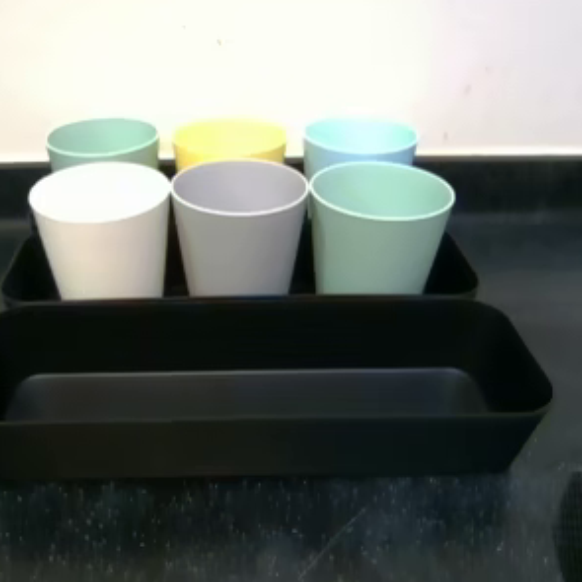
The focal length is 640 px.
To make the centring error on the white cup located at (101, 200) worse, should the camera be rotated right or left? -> Right.
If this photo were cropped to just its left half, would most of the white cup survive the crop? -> Yes.
